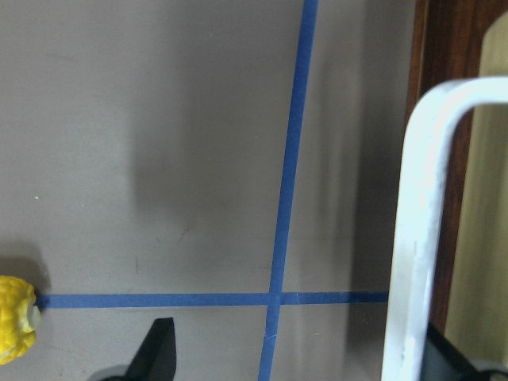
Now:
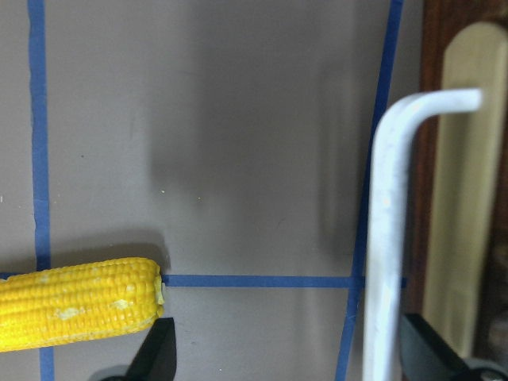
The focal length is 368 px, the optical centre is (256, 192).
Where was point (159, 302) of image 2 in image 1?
[24, 330]
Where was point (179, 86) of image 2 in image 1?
[51, 71]
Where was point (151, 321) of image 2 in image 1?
[10, 353]
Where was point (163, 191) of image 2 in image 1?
[36, 197]
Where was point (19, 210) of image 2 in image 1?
out of view
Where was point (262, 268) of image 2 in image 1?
[164, 285]
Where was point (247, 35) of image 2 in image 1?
[134, 12]
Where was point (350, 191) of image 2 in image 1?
[265, 197]
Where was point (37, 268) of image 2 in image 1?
out of view
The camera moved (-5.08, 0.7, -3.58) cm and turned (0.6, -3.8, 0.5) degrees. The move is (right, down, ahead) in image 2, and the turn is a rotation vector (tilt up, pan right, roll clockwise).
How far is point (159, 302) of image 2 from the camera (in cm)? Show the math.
In image 1: (24, 330)
Lens distortion: small
Corrected for the turn = (24, 330) rotated by (-0.6, 3.8, -0.5) degrees = (57, 331)
Disparity in x = 57 - 159 = -102 px
Pixels from centre = 57 - 256 = -199 px
Depth = (focal length * move right - pixels from centre * move ahead) / disparity = (368 * (-5.08) - (-199) * (-3.58)) / (-102) = (-1869.44 - 712.42) / (-102) = -2581.86 / (-102) = 25.3 cm
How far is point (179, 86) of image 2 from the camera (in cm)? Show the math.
In image 1: (51, 71)
Lens distortion: small
Corrected for the turn = (51, 71) rotated by (-0.6, 3.8, -0.5) degrees = (82, 81)
Disparity in x = 82 - 179 = -97 px
Pixels from centre = 82 - 256 = -174 px
Depth = (focal length * move right - pixels from centre * move ahead) / disparity = (368 * (-5.08) - (-174) * (-3.58)) / (-97) = (-1869.44 - 622.92) / (-97) = -2492.36 / (-97) = 25.7 cm
